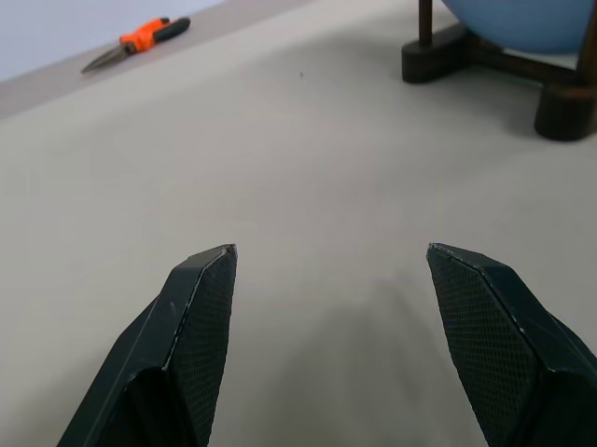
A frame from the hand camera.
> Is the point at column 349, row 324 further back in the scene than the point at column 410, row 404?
yes
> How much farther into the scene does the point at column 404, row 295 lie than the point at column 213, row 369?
4.3 cm
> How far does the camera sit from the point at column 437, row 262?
9.7 cm
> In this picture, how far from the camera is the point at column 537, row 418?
5.9 cm
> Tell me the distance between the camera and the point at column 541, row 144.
16.5 cm
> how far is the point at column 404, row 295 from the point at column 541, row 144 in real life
10.7 cm
